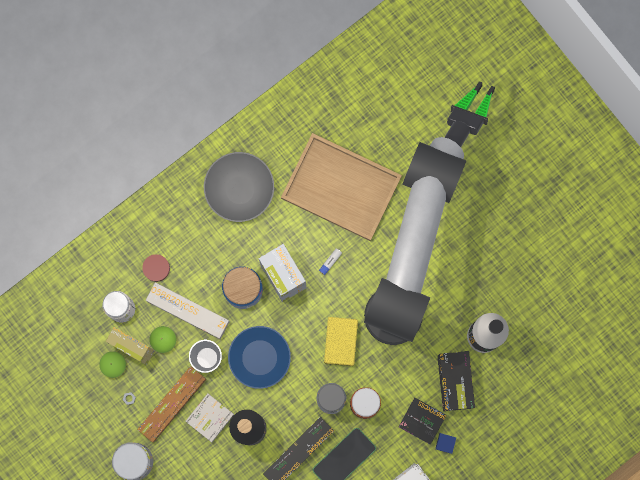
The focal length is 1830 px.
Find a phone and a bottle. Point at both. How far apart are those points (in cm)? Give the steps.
Phone: pixel (345, 457), depth ≈ 413.6 cm
Bottle: pixel (247, 427), depth ≈ 385.3 cm
Difference across the image ≈ 23.1 cm
Depth difference = 413.6 - 385.3 = 28.3 cm
Total distance = sqrt(difference across the image^2 + depth difference^2) = sqrt(23.1^2 + 28.3^2) = 36.5 cm
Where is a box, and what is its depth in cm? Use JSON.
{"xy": [130, 346], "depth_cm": 402.1}
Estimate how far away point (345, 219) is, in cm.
420.6
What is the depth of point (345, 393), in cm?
404.3
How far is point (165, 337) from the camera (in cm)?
412.2
